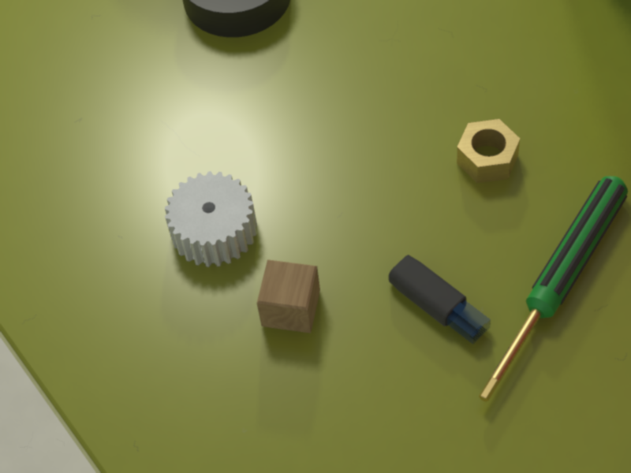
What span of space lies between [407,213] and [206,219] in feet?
0.308

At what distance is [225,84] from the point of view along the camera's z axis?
68.2cm

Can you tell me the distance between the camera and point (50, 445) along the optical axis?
1328 millimetres

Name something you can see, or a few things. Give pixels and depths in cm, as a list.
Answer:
- nut (492,138): 64.5 cm
- cube (289,296): 58.7 cm

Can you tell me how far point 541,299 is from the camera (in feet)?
1.927

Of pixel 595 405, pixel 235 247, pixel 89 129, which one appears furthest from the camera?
pixel 89 129

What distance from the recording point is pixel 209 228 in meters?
0.613

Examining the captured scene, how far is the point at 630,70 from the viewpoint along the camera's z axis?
2.196 ft

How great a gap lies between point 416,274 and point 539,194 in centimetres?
7.8

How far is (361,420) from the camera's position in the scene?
1.895 ft

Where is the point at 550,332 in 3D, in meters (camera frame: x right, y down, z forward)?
(0.103, 0.042, 0.594)

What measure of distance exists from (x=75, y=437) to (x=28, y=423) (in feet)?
2.574

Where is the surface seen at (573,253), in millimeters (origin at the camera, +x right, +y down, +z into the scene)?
(114, 7, 599)

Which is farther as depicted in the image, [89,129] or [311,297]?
[89,129]

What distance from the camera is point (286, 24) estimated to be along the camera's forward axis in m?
0.701

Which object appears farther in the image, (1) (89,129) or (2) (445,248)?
(1) (89,129)

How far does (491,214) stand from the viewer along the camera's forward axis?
0.630m

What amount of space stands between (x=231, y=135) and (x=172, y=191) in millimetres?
54
